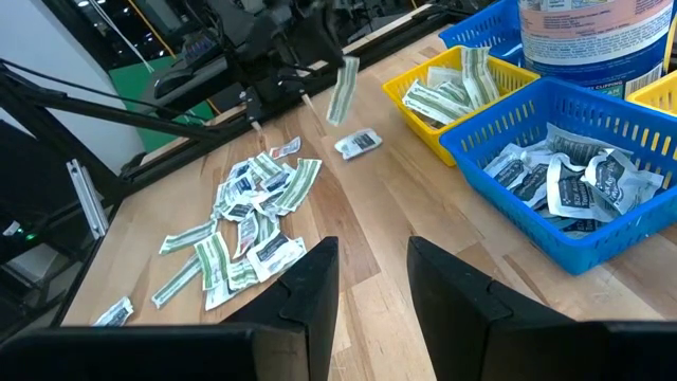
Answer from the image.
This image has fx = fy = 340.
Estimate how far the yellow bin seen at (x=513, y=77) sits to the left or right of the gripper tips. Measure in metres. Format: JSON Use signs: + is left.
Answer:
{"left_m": -0.158}
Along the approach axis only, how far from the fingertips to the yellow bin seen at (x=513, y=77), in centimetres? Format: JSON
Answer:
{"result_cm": 26.2}
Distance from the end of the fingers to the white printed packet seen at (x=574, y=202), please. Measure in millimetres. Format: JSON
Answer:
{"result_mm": 186}
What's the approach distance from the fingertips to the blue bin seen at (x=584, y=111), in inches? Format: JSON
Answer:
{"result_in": 7.1}
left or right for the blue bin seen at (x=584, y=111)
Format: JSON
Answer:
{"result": "right"}
